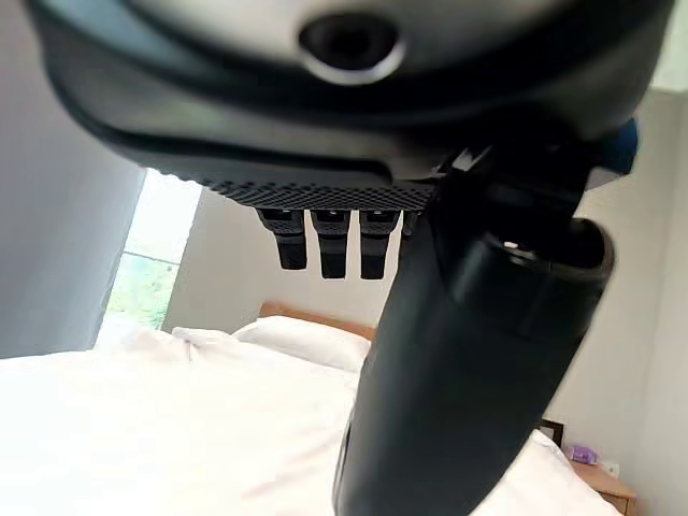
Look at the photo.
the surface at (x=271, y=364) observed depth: 112.1 centimeters
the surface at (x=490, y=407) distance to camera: 6.2 centimeters
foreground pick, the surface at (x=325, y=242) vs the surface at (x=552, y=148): The surface at (x=552, y=148)
